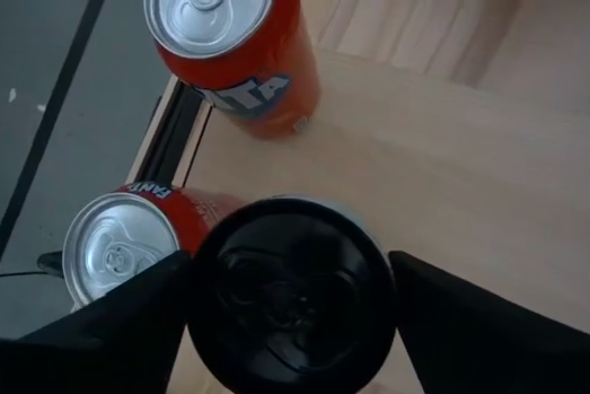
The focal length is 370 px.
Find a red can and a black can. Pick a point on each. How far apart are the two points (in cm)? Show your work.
Red can: pixel (234, 43), depth ≈ 13.6 cm
Black can: pixel (293, 309), depth ≈ 9.2 cm
Difference in the image plane ≈ 8.9 cm
Depth difference = 13.6 - 9.2 = 4.4 cm
Total distance = sqrt(difference in the image plane^2 + depth difference^2) = sqrt(8.9^2 + 4.4^2) = 9.9 cm
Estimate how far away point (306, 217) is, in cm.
9.2
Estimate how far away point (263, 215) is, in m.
0.094
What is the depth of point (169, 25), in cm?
14.4
